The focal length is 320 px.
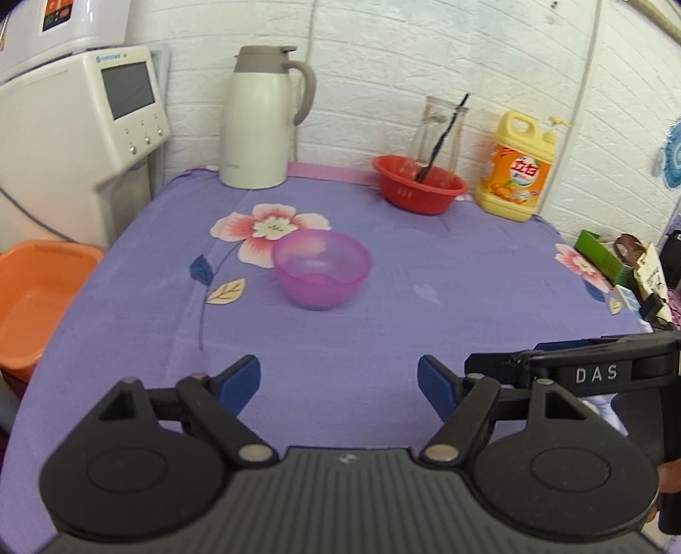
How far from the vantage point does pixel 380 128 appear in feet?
1.988

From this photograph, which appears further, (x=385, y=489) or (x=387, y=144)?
(x=387, y=144)

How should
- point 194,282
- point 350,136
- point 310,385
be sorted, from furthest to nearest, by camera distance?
point 350,136 > point 194,282 > point 310,385

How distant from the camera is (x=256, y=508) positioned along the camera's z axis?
43 mm

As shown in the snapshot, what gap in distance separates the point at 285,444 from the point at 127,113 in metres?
0.536

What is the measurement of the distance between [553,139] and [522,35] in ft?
0.837

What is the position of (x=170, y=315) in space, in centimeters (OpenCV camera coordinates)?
(-17.2, 3.0, 26.7)

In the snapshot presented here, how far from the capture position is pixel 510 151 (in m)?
0.549

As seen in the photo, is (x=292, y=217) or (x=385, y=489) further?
(x=292, y=217)

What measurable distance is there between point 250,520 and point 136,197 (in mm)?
701

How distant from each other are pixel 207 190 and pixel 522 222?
0.657 m

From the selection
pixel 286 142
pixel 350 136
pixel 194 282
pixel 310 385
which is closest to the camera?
pixel 310 385

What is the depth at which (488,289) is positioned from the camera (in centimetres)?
39.9

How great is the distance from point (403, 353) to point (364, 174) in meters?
0.461

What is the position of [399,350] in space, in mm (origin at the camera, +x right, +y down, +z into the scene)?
(44, 62, 289)

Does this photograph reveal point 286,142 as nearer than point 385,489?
No

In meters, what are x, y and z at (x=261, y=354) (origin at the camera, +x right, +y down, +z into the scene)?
(-0.076, 0.060, 0.257)

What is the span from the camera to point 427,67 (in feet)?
1.721

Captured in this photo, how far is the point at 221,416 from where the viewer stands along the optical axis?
0.235ft

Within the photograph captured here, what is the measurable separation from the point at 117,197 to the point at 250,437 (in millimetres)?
607

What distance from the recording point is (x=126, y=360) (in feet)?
0.709

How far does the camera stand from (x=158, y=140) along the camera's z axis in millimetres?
480

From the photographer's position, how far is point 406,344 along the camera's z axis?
29.7cm
